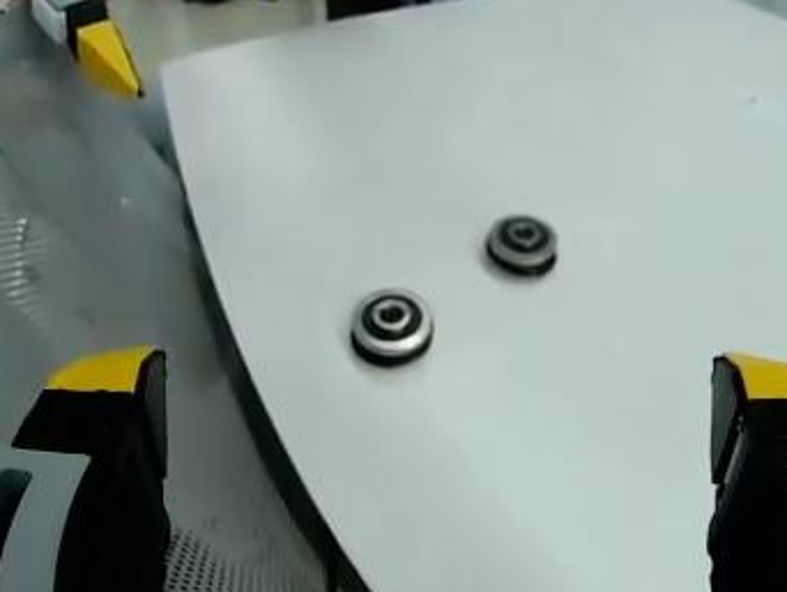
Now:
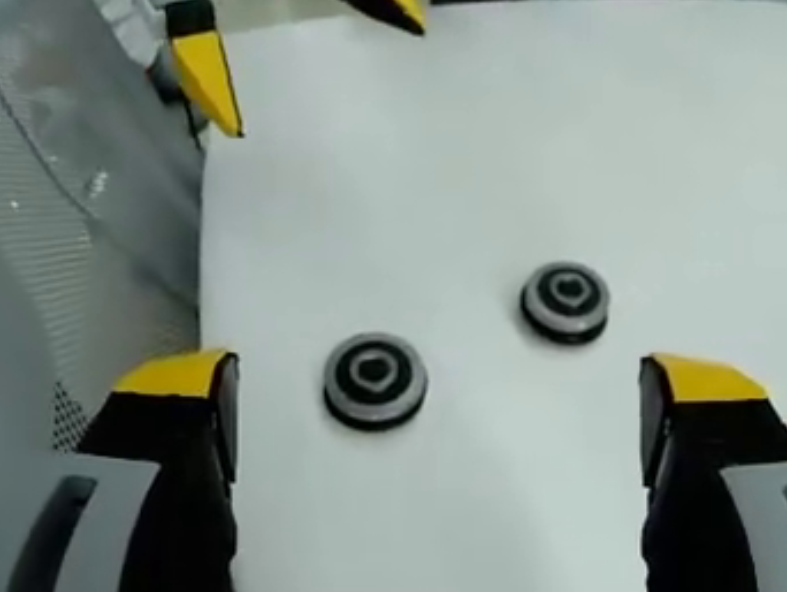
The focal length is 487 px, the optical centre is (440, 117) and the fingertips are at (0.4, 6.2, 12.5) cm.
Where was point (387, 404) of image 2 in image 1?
[406, 340]
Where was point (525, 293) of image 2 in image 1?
[490, 241]
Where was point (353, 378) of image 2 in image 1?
[376, 323]
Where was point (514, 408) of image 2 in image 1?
[500, 330]
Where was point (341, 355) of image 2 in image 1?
[365, 307]
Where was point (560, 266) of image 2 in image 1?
[513, 218]
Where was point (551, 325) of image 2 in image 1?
[514, 262]
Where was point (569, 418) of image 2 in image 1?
[544, 331]
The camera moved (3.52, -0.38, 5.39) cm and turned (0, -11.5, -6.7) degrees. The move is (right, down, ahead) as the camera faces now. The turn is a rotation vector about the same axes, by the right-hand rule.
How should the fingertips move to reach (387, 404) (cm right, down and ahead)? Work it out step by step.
In image 1: (406, 340)
Lens distortion: significant, but it mostly cancels in the depth
Without the rotation = (406, 340) rotated by (0, 11.5, 6.7) degrees = (478, 340)
Shift in x = 478 - 387 = 91 px
Pixels from centre = 478 - 440 = 38 px
Depth = (focal length * move right - pixels from centre * move ahead) / shift = (487 * 3.52 - 38 * 5.39) / 91 = (1714.24 - 204.82) / 91 = 1509.42 / 91 = 16.6 cm
Right of the camera ~ -2.1 cm
Down from the camera ~ 11.2 cm
From the fingertips = (right, down, depth) - fingertips = (-2.1, 11.2, 16.6) - (0.4, 6.2, 12.5) = (-2.5, 5.0, 4.1) cm
Between the fingers? no
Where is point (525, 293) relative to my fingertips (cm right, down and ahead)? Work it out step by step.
In image 1: (490, 241)
Lens distortion: too large to triangulate
Estimated depth ~ 21.9 cm
Right of the camera ~ 4.0 cm
Down from the camera ~ 8.4 cm
From the fingertips = (right, down, depth) - fingertips = (4.0, 8.4, 21.9) - (0.4, 6.2, 12.5) = (3.6, 2.2, 9.4) cm
Between the fingers? no
